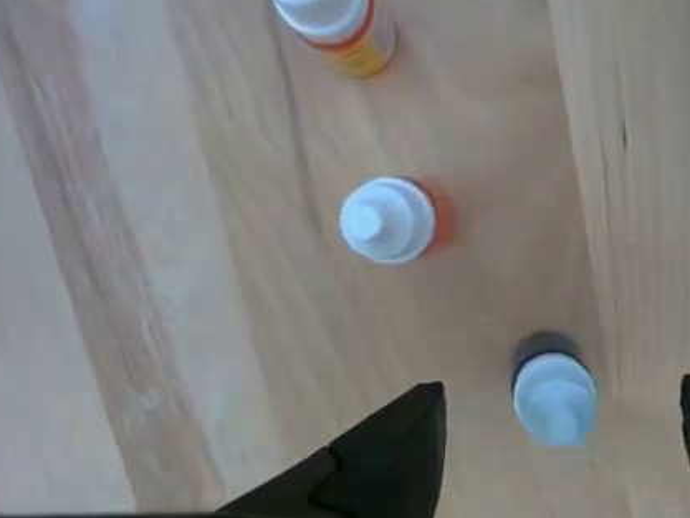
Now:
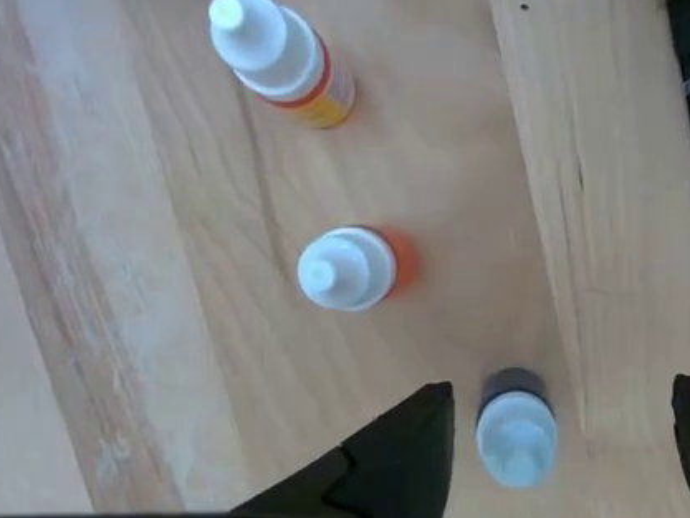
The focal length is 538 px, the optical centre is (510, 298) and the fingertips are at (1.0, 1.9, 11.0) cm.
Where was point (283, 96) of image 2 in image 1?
[323, 38]
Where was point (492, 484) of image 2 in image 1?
[530, 441]
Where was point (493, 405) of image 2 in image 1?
[530, 365]
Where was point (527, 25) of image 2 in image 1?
out of view
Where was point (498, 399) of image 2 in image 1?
[535, 360]
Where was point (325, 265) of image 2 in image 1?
[370, 213]
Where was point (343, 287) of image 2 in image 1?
[386, 237]
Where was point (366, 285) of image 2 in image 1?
[409, 237]
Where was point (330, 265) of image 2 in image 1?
[375, 214]
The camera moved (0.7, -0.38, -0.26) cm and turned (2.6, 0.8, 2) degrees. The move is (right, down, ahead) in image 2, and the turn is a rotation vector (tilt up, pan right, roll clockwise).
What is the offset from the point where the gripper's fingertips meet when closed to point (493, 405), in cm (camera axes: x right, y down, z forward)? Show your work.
In image 1: (530, 365)
Lens distortion: small
Corrected for the turn = (530, 365) rotated by (-2.6, -0.8, -2) degrees = (525, 389)
Parallax in x = 525 - 493 = 32 px
Pixels from centre = 525 - 510 = 15 px
Depth = (focal length * move right - pixels from centre * move ahead) / parallax = (538 * 0.7 - 15 * (-0.26)) / 32 = (376.6 - (-3.9)) / 32 = 380.5 / 32 = 11.9 cm
Right of the camera = (x - centre x) * depth / focal length = (493 - 510) * 11.9 / 538 = -0.4 cm
Down from the camera = (y - centre y) * depth / focal length = (405 - 298) * 11.9 / 538 = 2.4 cm
From the fingertips = (right, down, depth) - fingertips = (-0.4, 2.4, 11.9) - (1.0, 1.9, 11.0) = (-1.4, 0.5, 0.9) cm
Between the fingers? maybe
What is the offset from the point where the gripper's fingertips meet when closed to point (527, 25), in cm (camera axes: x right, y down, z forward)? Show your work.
In image 1: out of view, so can't triangulate
Depth: about 13.0 cm
Right of the camera = (x - centre x) * depth / focal length = (527 - 510) * 13.0 / 538 = 0.4 cm
Down from the camera = (y - centre y) * depth / focal length = (25 - 298) * 13.0 / 538 = -6.6 cm
From the fingertips = (right, down, depth) - fingertips = (0.4, -6.6, 13.0) - (1.0, 1.9, 11.0) = (-0.6, -8.5, 2.0) cm
Between the fingers? no
